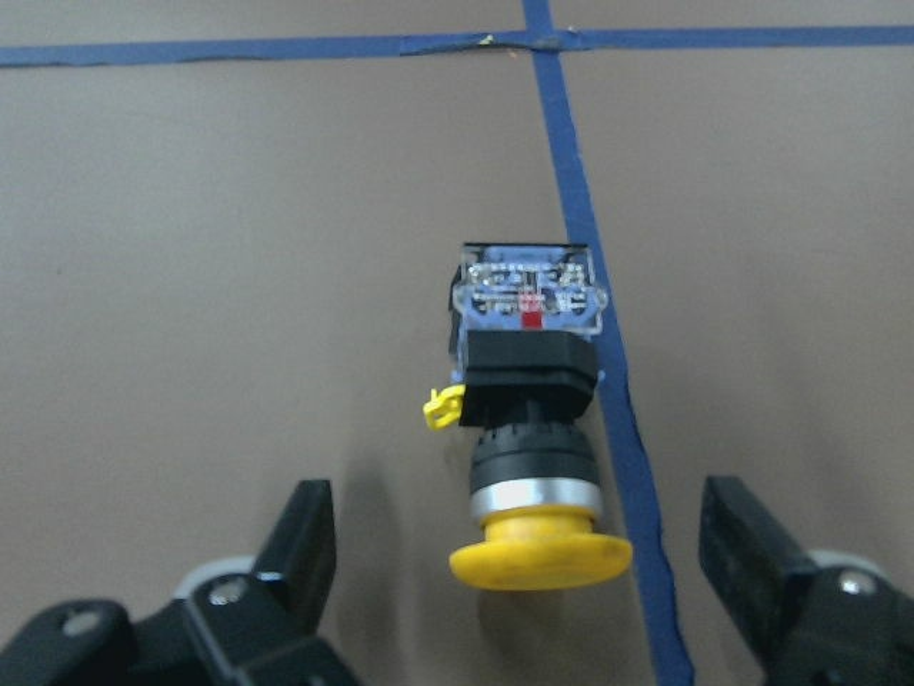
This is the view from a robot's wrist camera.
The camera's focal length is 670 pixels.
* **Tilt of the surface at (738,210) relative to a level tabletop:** 0°
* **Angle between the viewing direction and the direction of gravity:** 25°
